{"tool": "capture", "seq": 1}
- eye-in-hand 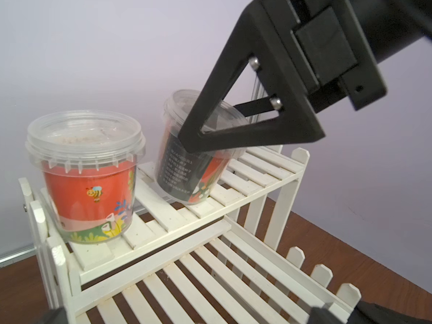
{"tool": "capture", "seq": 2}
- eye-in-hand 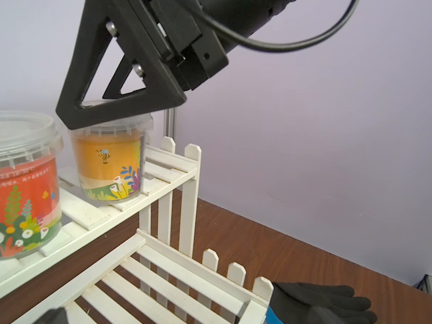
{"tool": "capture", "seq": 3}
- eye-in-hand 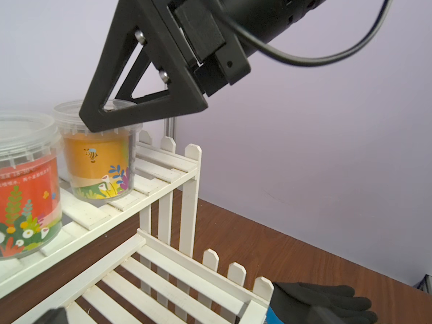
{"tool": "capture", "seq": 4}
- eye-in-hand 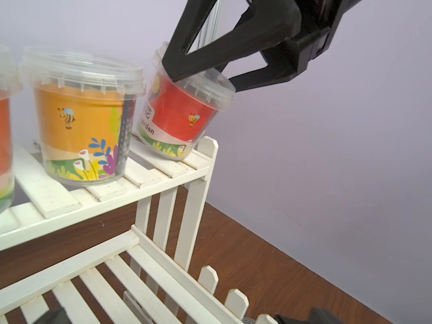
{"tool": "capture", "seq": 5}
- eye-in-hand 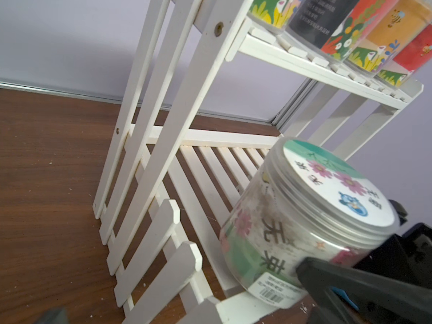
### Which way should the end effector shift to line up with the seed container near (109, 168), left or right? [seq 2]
left

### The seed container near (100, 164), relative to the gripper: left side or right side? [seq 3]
left

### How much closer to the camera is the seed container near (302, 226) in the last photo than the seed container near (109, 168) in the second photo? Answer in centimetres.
4.1 cm

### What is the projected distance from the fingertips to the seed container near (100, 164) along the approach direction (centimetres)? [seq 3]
approx. 10.1 cm

